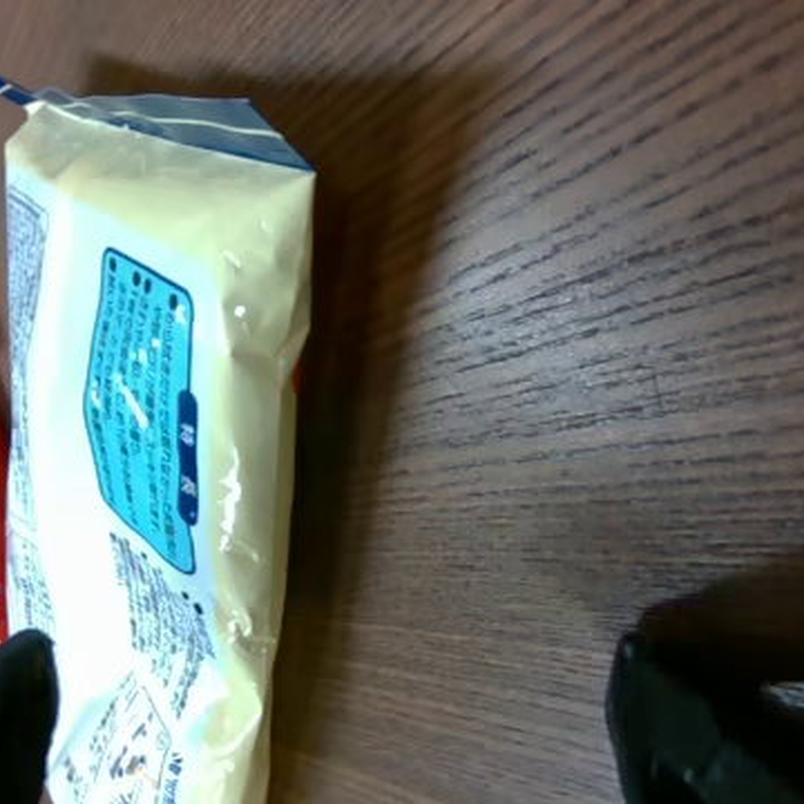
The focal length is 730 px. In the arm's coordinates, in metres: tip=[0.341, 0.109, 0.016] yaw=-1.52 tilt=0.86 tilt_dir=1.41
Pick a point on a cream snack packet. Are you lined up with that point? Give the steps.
Cream snack packet: at (159, 186)
Going straight down, the gripper lands at: (486, 586)
Offset right in the picture ≈ -0.057 m
Offset up in the picture ≈ 0.061 m
Picture right, in the arm's axes = (cos(yaw), sin(yaw)) = (cos(-1.52), sin(-1.52)) = (0.051, -0.999)
Picture up, in the arm's axes = (-sin(yaw), cos(yaw)) = (0.999, 0.051)
Move = offset right · picture right + offset up · picture up = -0.057 · (0.051, -0.999) + 0.061 · (0.999, 0.051) = (0.058, 0.060) m
New position = tip + move = (0.341, 0.109) + (0.058, 0.060) = (0.399, 0.169) m
Length of the move = √(0.058² + 0.060²) = 0.083 m
Lined up (within 0.02 m)? 0.083 ≥ 0.02, so no
